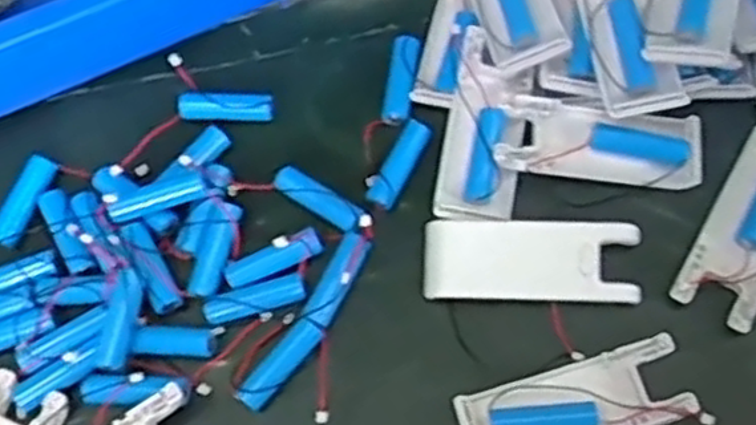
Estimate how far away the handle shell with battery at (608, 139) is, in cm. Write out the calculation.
Edges: (496, 146), (701, 172)
Real span ≈ 10.7 cm
Apparent span = √((701 − 496)² + (172 − 146)²) = 207 px
Focal length ≈ 870 px
Distance = focal length × real span / apparent span = 870 × 10.7 / 207 = 45.0 cm
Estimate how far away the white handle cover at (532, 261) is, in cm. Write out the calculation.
Edges: (424, 241), (638, 244)
Real span ≈ 10.7 cm
Apparent span = √((638 − 424)² + (244 − 241)²) = 214 px
Distance = focal length × real span / apparent span = 870 × 10.7 / 214 = 43.5 cm
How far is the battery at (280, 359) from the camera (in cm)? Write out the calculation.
Edges: (316, 323), (244, 405)
Real span ≈ 5.4 cm
Apparent span = √((316 − 244)² + (405 − 323)²) = 109 px
Distance = focal length × real span / apparent span = 870 × 5.4 / 109 = 43.1 cm
